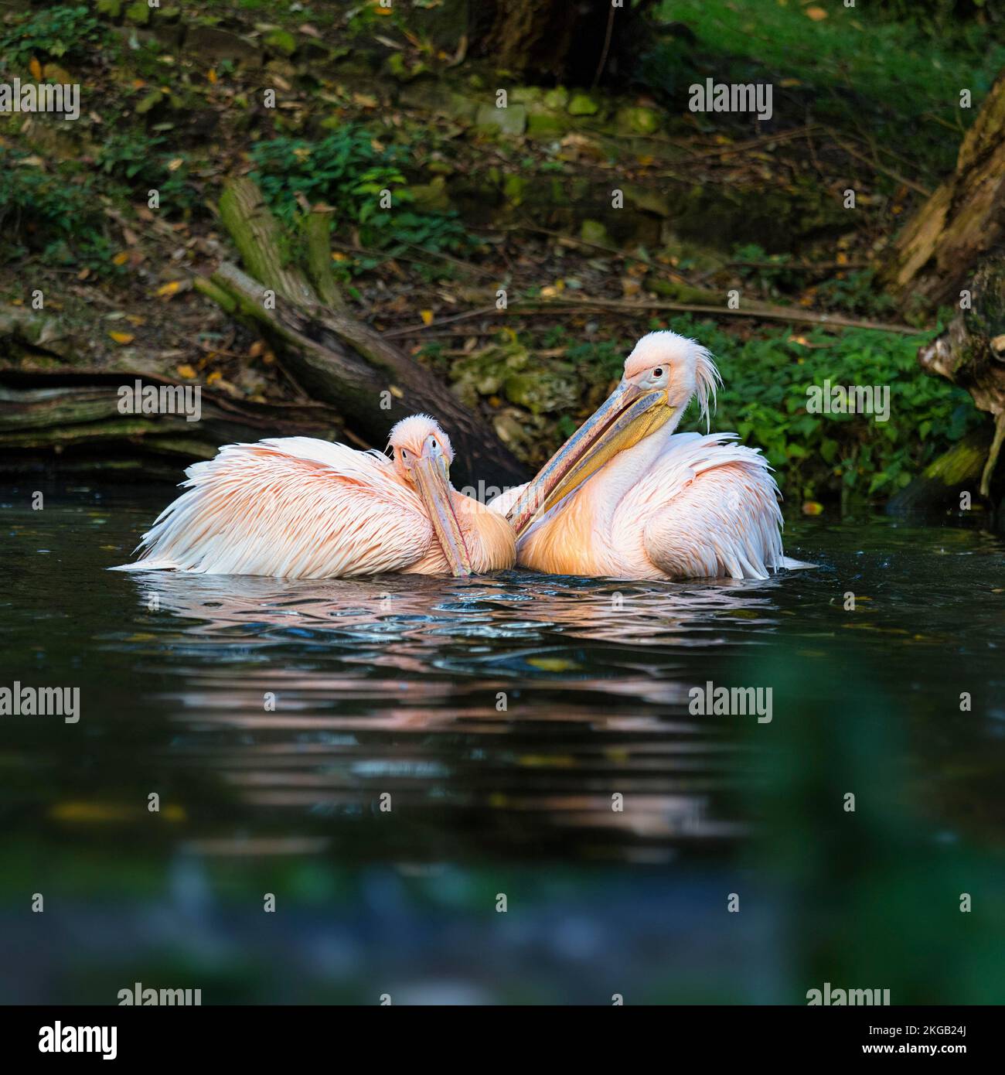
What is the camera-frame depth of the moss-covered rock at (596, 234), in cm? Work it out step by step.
Edge pixels: (578, 233), (607, 233)
True size across the line of sight ≈ 27.0 cm
Size in the image = 607 − 578 = 29 px
Focal length ≈ 1450 px
Depth = focal length × true size ÷ size in the image = 1450 × 27.0 ÷ 29 = 1350.0 cm
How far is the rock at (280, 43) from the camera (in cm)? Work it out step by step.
Edge pixels: (259, 32), (297, 43)
True size across the line of sight ≈ 39.5 cm
Size in the image = √((297 − 259)² + (43 − 32)²) = 40 px
Depth = focal length × true size ÷ size in the image = 1450 × 39.5 ÷ 40 = 1431.9 cm
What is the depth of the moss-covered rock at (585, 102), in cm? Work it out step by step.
Edge pixels: (567, 106), (599, 106)
True size across the line of sight ≈ 32.7 cm
Size in the image = 599 − 567 = 32 px
Depth = focal length × true size ÷ size in the image = 1450 × 32.7 ÷ 32 = 1481.7 cm
